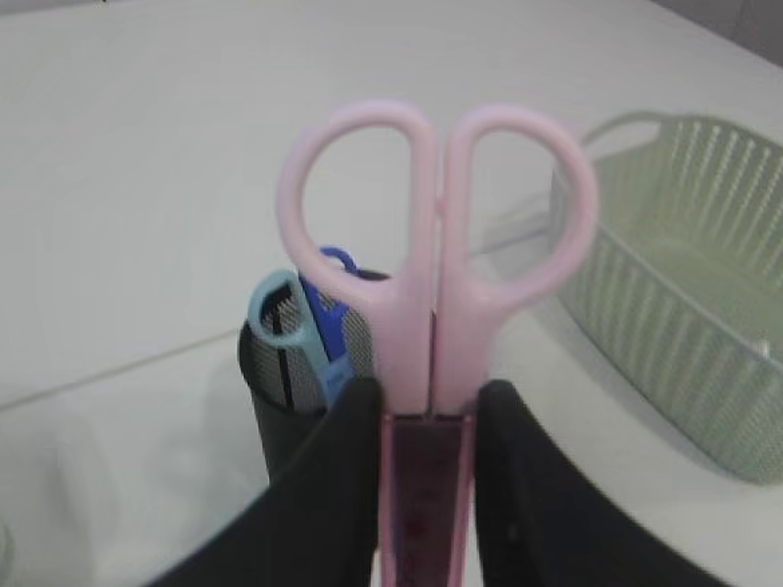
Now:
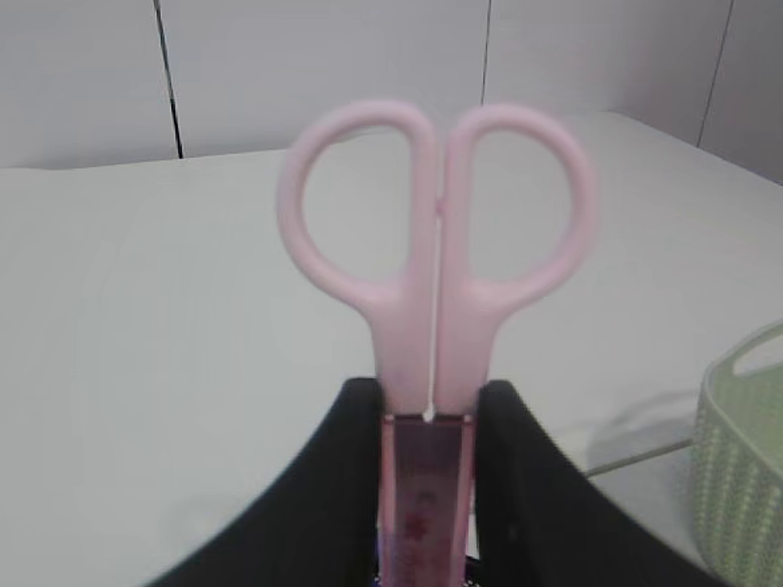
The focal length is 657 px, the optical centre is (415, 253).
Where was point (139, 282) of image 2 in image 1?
[89, 125]
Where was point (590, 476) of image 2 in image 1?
[482, 252]
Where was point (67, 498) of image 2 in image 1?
[65, 291]
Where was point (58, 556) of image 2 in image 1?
[67, 329]
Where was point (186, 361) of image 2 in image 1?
[145, 188]
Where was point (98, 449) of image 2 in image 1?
[83, 256]
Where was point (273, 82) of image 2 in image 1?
out of view
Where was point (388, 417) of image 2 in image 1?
moved
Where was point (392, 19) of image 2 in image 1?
out of view
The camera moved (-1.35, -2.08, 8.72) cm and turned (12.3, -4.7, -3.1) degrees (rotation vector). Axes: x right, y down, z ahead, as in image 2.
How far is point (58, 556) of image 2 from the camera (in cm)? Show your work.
Match in image 1: (67, 329)
Lens distortion: small
Corrected for the turn = (67, 329) rotated by (-12.3, 4.7, 3.1) degrees = (112, 454)
Disparity in y = 454 - 556 = -102 px
Pixels from centre = 454 - 253 = 201 px
Depth = (focal length * move down - pixels from centre * move ahead) / disparity = (657 * (-2.08) - 201 * 8.72) / (-102) = (-1366.56 - 1752.72) / (-102) = -3119.28 / (-102) = 30.6 cm
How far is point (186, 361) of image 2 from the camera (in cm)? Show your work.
Match in image 1: (145, 188)
Lens distortion: small
Corrected for the turn = (145, 188) rotated by (-12.3, 4.7, 3.1) degrees = (206, 317)
Disparity in y = 317 - 361 = -44 px
Pixels from centre = 317 - 253 = 64 px
Depth = (focal length * move down - pixels from centre * move ahead) / disparity = (657 * (-2.08) - 64 * 8.72) / (-44) = (-1366.56 - 558.08) / (-44) = -1924.64 / (-44) = 43.7 cm
